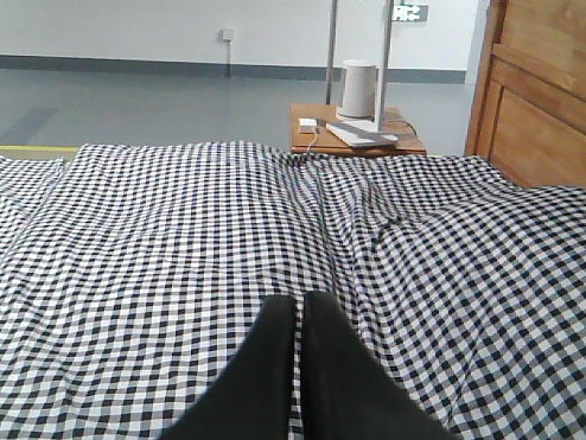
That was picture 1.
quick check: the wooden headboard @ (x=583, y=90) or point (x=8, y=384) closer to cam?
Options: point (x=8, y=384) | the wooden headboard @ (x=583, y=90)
point (x=8, y=384)

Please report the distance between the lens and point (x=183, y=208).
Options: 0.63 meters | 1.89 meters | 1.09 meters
1.09 meters

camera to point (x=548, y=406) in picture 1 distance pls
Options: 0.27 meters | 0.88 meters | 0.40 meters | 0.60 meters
0.60 meters

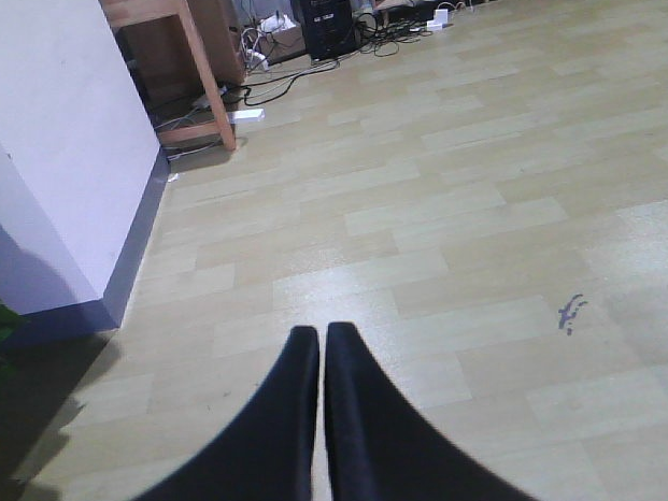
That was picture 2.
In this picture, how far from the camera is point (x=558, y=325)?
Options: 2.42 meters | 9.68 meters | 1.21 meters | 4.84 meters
1.21 meters

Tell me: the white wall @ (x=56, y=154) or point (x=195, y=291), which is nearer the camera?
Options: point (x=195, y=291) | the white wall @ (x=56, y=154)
the white wall @ (x=56, y=154)

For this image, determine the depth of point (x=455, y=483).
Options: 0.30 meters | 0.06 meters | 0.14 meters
0.06 meters

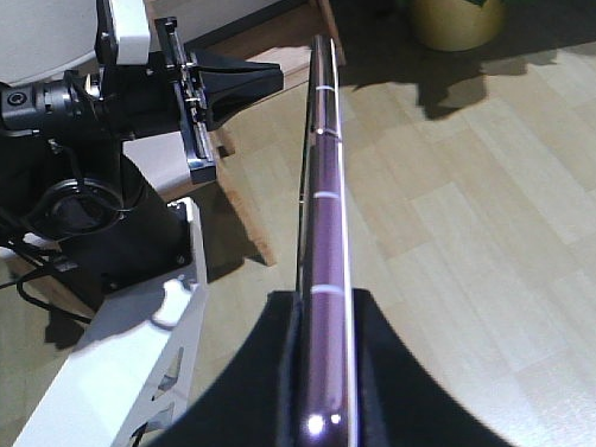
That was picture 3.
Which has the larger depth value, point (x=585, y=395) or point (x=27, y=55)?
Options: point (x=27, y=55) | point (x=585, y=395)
point (x=27, y=55)

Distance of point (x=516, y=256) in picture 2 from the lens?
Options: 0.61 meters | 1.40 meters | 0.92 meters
1.40 meters

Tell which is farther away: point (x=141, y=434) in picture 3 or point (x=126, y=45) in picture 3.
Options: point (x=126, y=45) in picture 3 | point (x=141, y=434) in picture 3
point (x=141, y=434) in picture 3

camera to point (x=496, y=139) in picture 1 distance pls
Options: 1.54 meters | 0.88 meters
1.54 meters

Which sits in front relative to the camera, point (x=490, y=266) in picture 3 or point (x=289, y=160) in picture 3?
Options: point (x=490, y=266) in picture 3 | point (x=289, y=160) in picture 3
point (x=490, y=266) in picture 3

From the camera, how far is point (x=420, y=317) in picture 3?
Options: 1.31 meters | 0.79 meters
1.31 meters

